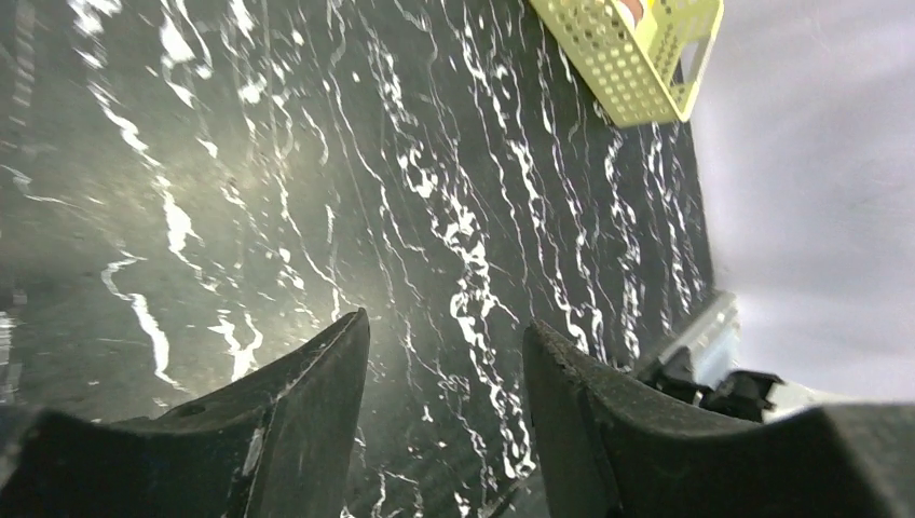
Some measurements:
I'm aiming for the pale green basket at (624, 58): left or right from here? Right
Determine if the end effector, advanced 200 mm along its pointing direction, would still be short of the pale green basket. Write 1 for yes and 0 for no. 1
